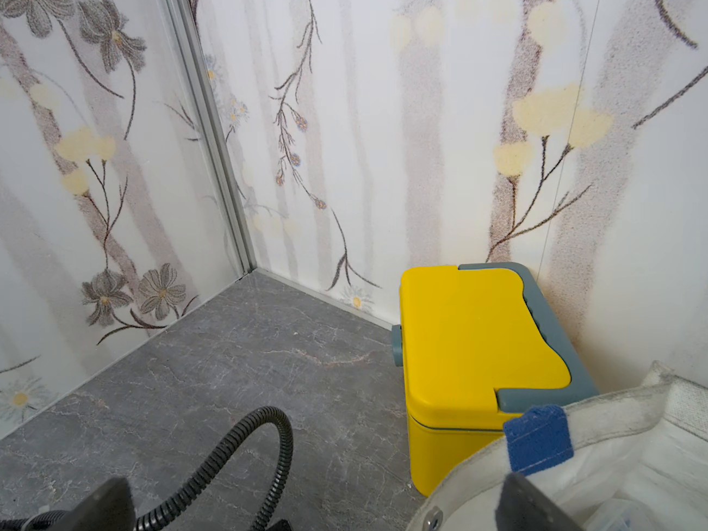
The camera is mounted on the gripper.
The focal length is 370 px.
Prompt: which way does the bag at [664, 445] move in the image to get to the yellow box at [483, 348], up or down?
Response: up

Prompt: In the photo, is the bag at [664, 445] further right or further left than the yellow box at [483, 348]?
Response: right

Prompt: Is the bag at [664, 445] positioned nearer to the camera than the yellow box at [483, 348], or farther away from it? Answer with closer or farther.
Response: closer

